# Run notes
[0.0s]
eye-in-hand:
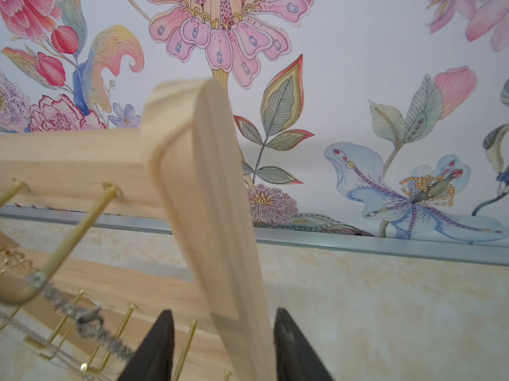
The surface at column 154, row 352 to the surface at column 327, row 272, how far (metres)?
0.282 metres

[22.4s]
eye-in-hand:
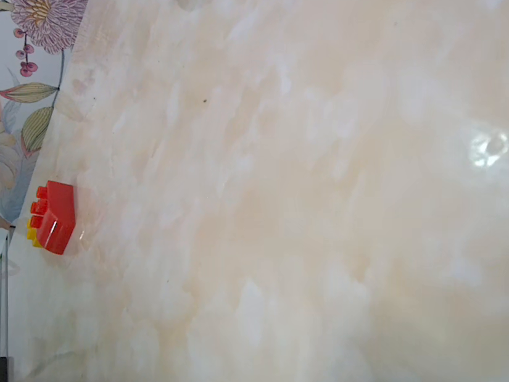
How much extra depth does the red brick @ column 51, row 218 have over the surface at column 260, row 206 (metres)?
0.188 metres

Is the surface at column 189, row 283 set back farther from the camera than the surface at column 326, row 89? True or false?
true

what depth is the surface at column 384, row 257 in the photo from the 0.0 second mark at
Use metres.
0.330 metres

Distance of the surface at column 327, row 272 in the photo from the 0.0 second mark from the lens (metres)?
0.324 metres

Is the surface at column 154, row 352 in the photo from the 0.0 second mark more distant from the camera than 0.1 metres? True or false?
false

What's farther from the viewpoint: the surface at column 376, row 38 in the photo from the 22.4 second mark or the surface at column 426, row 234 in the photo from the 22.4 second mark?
the surface at column 376, row 38 in the photo from the 22.4 second mark

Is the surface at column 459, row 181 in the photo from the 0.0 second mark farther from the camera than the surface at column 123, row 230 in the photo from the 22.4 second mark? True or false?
true

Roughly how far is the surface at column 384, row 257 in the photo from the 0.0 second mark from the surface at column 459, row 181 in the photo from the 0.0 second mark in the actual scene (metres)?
0.109 metres

